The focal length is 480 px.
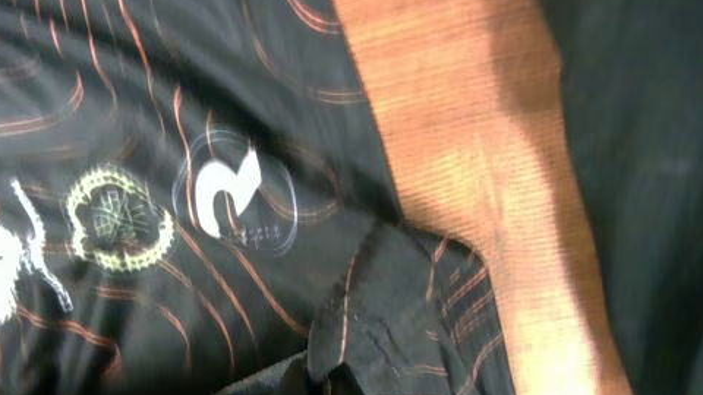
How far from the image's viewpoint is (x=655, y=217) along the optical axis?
14.6cm

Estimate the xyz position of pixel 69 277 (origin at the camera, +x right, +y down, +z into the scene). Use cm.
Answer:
(-10.0, 2.8, 16.0)

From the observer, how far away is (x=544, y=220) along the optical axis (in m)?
0.165

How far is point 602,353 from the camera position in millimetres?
168

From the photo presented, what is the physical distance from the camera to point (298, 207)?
6.06 inches

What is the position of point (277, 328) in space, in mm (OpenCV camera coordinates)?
(-25, 44, 158)

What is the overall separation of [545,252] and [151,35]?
153 mm

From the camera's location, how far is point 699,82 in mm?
137

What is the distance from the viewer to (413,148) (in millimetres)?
164

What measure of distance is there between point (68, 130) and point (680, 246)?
0.654 feet

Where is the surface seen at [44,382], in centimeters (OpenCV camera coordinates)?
(-11.2, 6.8, 16.3)

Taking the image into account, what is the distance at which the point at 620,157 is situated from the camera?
14.7 centimetres

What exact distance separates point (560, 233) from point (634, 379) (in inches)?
2.03

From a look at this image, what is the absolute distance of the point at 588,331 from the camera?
167 millimetres

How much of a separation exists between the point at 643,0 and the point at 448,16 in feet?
0.177

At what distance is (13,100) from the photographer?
0.159 meters

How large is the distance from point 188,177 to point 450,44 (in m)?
0.098

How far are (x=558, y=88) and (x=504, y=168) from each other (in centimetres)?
3.1
